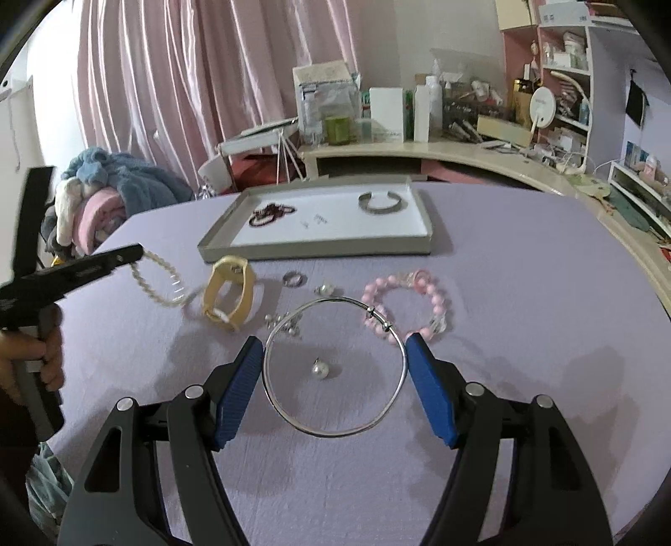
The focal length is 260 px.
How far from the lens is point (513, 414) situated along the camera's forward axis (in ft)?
0.200

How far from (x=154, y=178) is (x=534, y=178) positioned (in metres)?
1.478

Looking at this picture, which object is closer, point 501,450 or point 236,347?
point 501,450

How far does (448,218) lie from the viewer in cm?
34.0

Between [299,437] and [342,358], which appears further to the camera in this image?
[342,358]

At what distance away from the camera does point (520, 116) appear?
0.711 meters

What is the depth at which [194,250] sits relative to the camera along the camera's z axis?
1.170 ft

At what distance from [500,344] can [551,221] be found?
11.69 inches

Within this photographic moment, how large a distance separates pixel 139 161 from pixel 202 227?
3.304 ft

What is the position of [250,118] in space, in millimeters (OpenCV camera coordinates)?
(-379, -690, 963)

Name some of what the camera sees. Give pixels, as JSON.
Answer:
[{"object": "silver bangle", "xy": [335, 365]}]

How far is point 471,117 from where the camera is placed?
30.55 inches

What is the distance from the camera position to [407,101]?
67.2 centimetres

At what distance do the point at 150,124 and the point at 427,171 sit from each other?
132.5cm

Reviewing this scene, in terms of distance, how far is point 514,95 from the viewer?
27.46 inches

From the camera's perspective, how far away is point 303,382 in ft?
0.611

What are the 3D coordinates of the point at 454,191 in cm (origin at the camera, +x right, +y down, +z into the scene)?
(21.2, -14.5, 40.8)
